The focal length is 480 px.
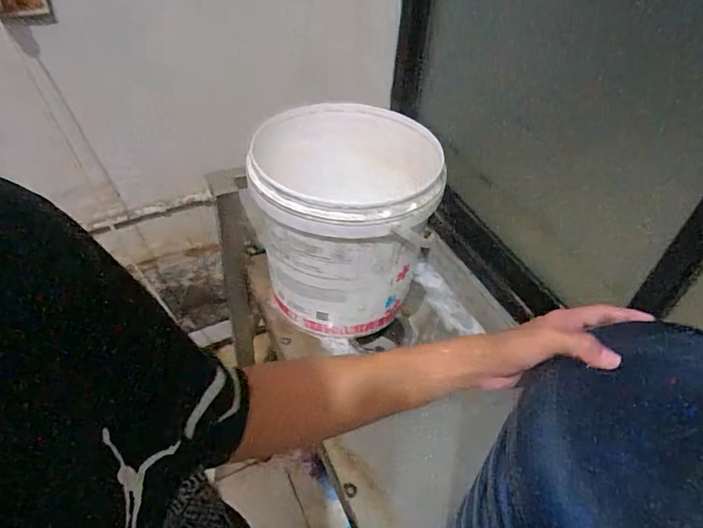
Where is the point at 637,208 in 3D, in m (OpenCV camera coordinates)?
(0.531, -0.104, 0.887)

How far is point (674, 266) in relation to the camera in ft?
2.167

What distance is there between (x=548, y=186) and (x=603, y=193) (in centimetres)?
10.1

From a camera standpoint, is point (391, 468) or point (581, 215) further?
point (581, 215)

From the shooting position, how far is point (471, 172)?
1.017m

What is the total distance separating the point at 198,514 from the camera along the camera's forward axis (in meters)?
0.383

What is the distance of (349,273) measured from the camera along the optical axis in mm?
741

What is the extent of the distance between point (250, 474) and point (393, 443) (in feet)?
2.635

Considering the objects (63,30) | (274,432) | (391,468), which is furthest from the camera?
(63,30)

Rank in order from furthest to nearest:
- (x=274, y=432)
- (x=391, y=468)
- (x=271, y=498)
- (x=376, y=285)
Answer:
(x=271, y=498), (x=376, y=285), (x=391, y=468), (x=274, y=432)

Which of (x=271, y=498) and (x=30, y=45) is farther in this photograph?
(x=271, y=498)

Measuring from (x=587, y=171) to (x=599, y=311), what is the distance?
1.827 ft

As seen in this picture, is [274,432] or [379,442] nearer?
[274,432]

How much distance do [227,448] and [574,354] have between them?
292 mm

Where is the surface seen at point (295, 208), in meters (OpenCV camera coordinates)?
(-0.077, -0.076, 0.659)

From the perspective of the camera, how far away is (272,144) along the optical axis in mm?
951

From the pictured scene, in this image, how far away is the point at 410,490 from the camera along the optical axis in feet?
2.226

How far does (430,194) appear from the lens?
0.689 meters

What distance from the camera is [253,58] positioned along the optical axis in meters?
0.935

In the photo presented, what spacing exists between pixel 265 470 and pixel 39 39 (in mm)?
1165

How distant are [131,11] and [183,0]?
0.345 feet

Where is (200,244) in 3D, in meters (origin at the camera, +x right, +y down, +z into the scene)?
(-0.449, -0.059, 1.431)

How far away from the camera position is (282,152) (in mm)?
958
